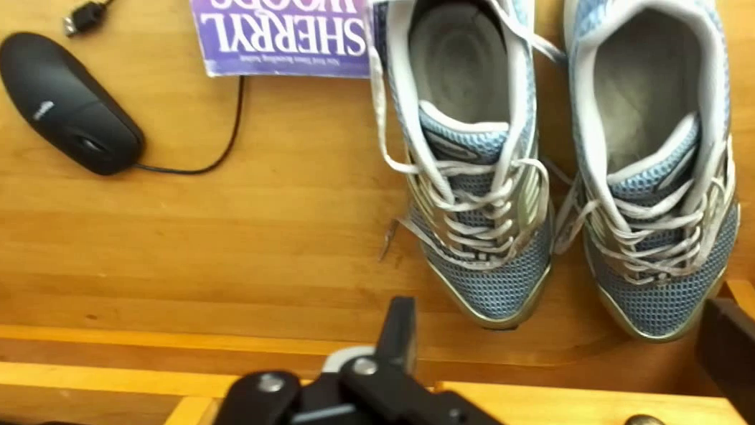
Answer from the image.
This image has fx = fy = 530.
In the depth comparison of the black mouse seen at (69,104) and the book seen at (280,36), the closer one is the book.
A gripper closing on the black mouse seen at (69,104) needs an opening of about 6 centimetres.
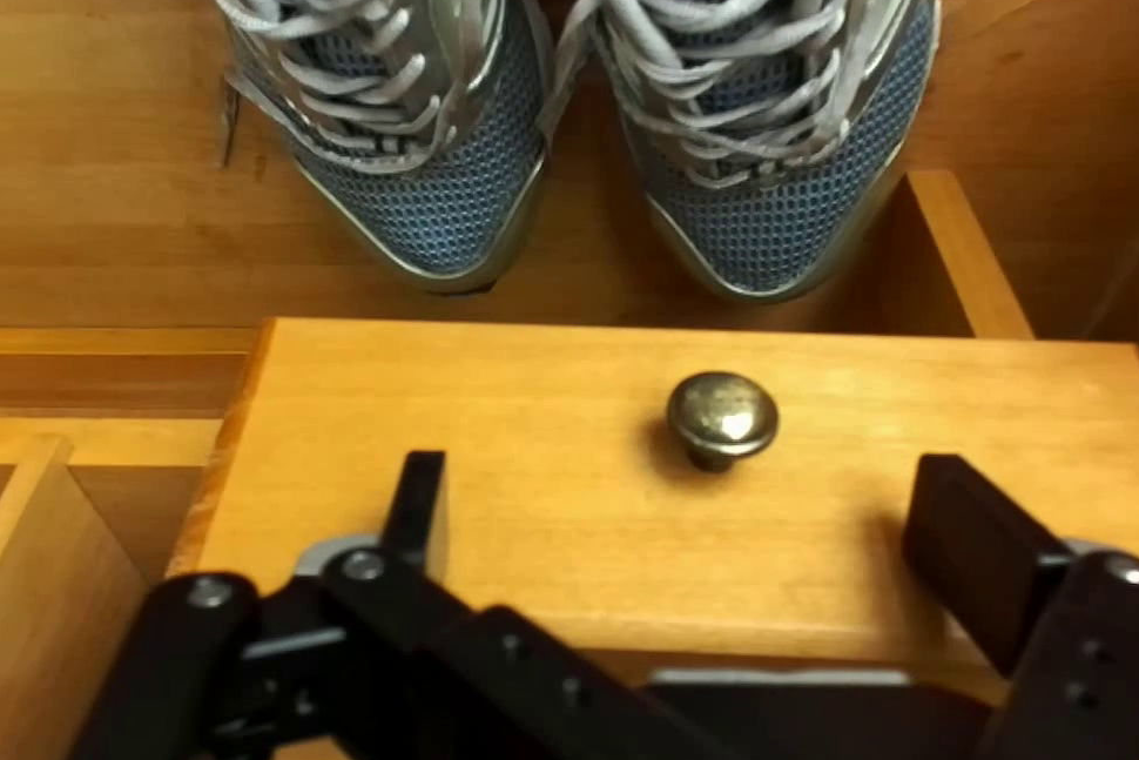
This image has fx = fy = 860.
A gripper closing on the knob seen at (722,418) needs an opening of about 2 centimetres.
